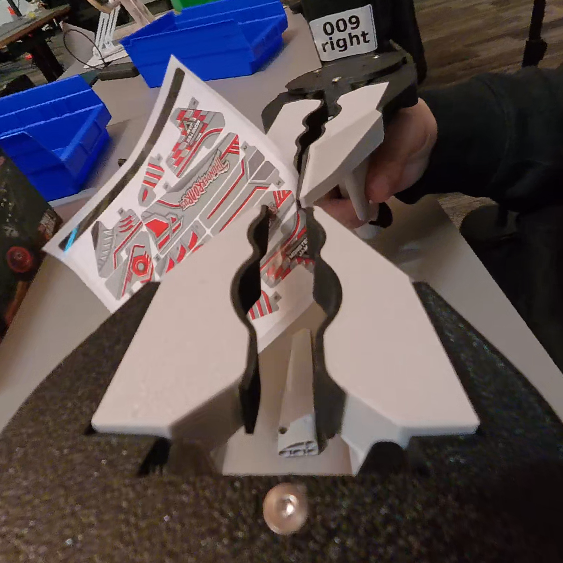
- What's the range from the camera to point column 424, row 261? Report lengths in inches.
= 11.6
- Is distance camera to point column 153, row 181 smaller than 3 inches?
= nope
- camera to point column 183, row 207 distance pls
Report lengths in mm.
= 159
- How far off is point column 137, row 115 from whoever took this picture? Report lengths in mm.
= 704
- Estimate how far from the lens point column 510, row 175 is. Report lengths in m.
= 0.290
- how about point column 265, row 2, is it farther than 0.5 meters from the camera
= yep
